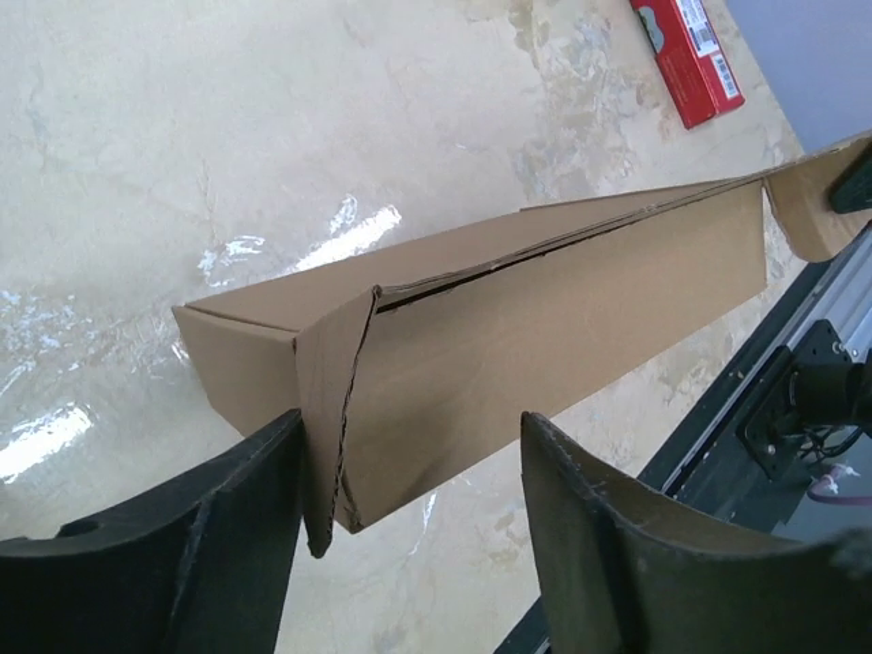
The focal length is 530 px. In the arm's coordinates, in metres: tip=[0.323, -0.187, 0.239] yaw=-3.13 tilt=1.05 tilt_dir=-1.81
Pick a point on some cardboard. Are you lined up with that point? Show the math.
Cardboard: pixel (413, 348)
Going straight down, the gripper lands at: (415, 419)
Error right in the image ≈ -0.004 m
Error up in the image ≈ 0.019 m
Image right, in the arm's axes = (cos(yaw), sin(yaw)) = (cos(-3.13), sin(-3.13)) = (-1.000, -0.012)
Image up, in the arm's axes = (-sin(yaw), cos(yaw)) = (0.012, -1.000)
Move = error right × image right + error up × image up = -0.004 × (-1.000, -0.012) + 0.019 × (0.012, -1.000) = (0.004, -0.019) m
Goal = tip + move = (0.323, -0.187) + (0.004, -0.019) = (0.327, -0.206) m
Length of the move = √(0.004² + (-0.019)²) = 0.019 m
Lined up (within 0.02 m)? 0.019 < 0.02, so yes
